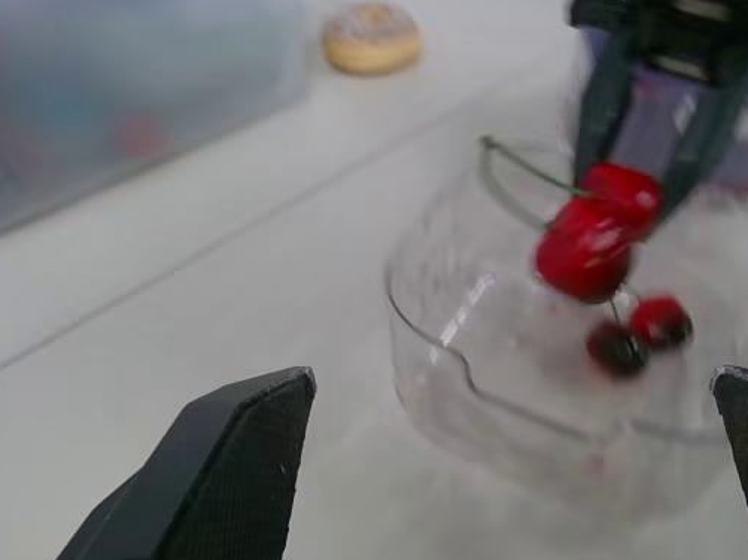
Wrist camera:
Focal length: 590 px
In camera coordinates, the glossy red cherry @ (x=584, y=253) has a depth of 19.3cm.
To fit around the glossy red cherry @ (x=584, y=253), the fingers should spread 3.1cm.
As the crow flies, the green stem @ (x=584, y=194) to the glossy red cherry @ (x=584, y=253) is 2.1cm.
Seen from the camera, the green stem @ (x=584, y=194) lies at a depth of 19.7cm.
